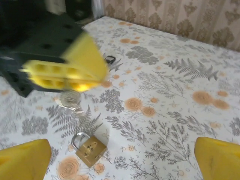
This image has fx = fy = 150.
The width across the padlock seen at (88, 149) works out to 4.7 cm.
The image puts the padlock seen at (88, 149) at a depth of 27.6 cm.
